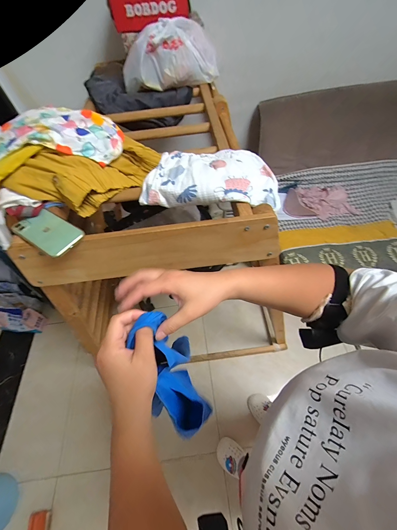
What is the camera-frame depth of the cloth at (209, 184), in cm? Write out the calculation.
Opposite edges: (143, 182), (278, 188)
Actual size parallel to the image plane ≈ 31.7 cm
Apparent size = √((278 − 143)² + (188 − 182)²) = 135 px
Focal length ≈ 230 px
Depth = focal length × actual size / apparent size = 230 × 31.7 / 135 = 54.0 cm
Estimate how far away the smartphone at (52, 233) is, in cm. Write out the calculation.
Opposite edges: (11, 227), (84, 235)
Actual size parallel to the image plane ≈ 14.6 cm
Apparent size = √((84 − 11)² + (235 − 227)²) = 73 px
Depth = focal length × actual size / apparent size = 230 × 14.6 / 73 = 46.0 cm
